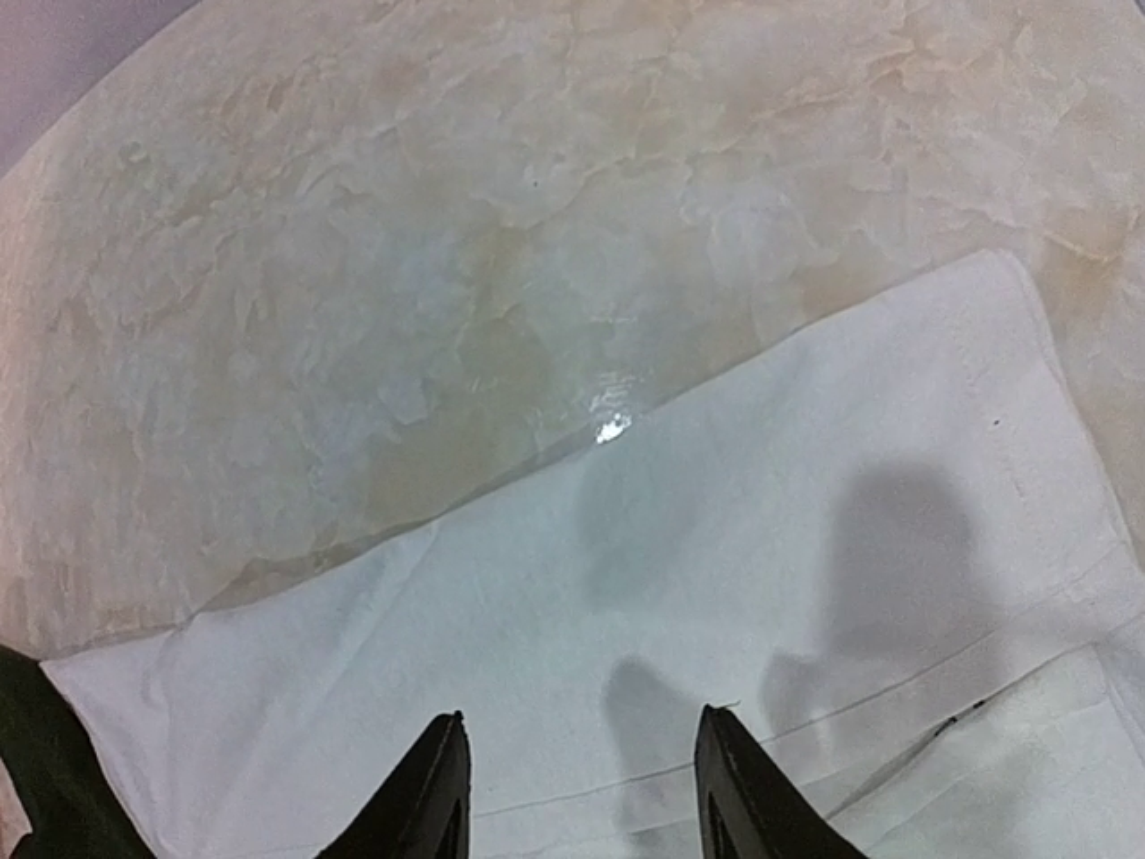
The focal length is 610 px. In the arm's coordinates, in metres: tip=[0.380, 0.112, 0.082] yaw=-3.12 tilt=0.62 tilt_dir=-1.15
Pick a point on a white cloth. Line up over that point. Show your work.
White cloth: at (848, 537)
Going straight down, the gripper lands at: (653, 645)
Error right in the image ≈ 0.056 m
Error up in the image ≈ 0.029 m
Image right, in the arm's axes = (cos(yaw), sin(yaw)) = (cos(-3.12), sin(-3.12)) = (-1.000, -0.022)
Image up, in the arm's axes = (-sin(yaw), cos(yaw)) = (0.022, -1.000)
Move = error right × image right + error up × image up = 0.056 × (-1.000, -0.022) + 0.029 × (0.022, -1.000) = (-0.055, -0.030) m
New position = tip + move = (0.380, 0.112) + (-0.055, -0.030) = (0.325, 0.082) m
Length of the move = √((-0.055)² + (-0.030)²) = 0.063 m
Already lined up (within 0.02 m)? 0.063 ≥ 0.02, so no
